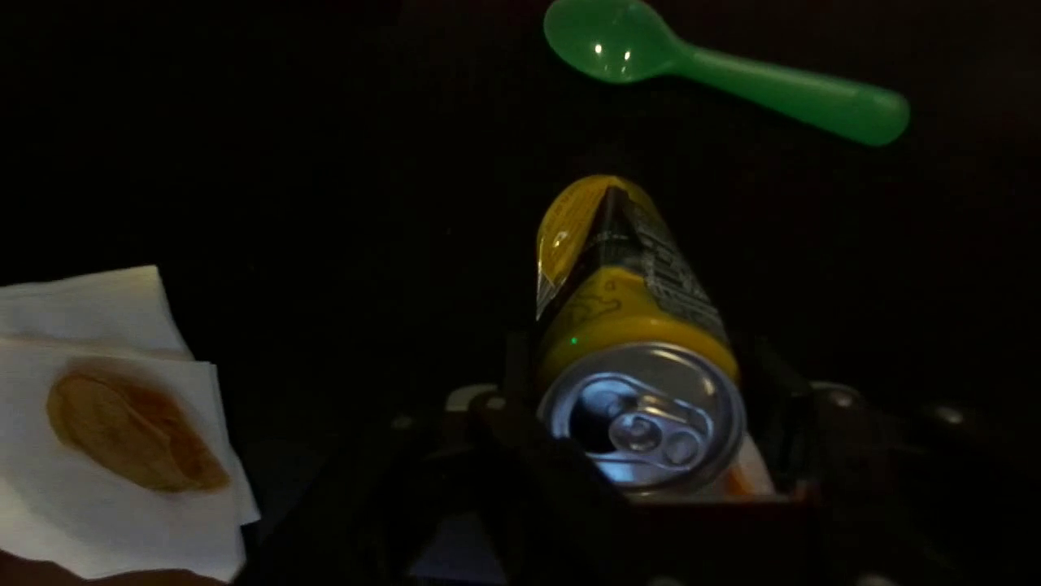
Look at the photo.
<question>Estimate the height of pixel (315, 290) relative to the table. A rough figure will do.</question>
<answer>0.00 m</answer>
